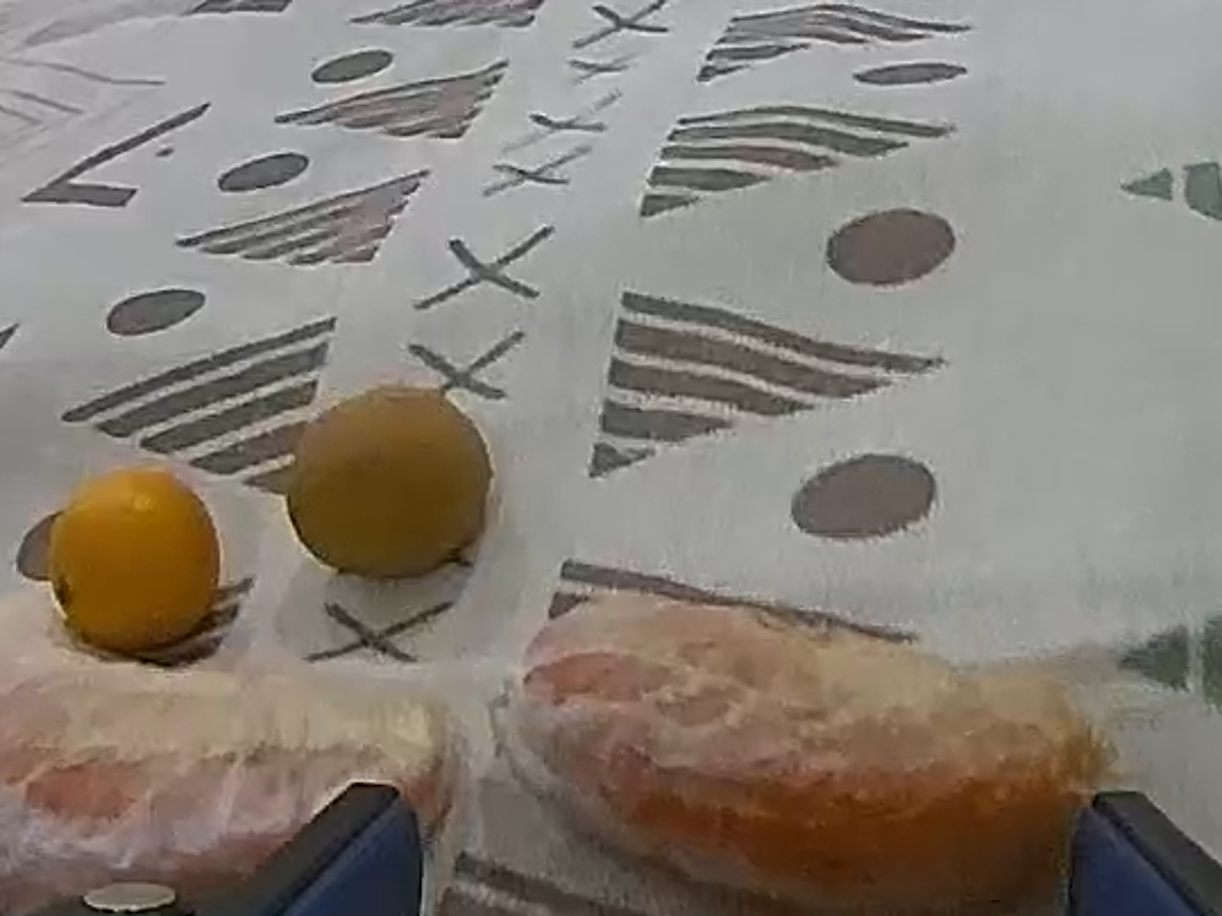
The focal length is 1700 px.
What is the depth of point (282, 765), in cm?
18.1
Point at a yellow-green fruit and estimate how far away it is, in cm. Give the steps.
Location: (395, 468)
Endpoints: (289, 482), (490, 482)
Size in pixels = 490 - 289 = 201 px
Actual size ≈ 2.7 cm
Depth = focal length · actual size / size in pixels = 1700 · 2.7 / 201 = 22.8 cm
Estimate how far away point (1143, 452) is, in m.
0.206
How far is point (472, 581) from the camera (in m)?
0.221
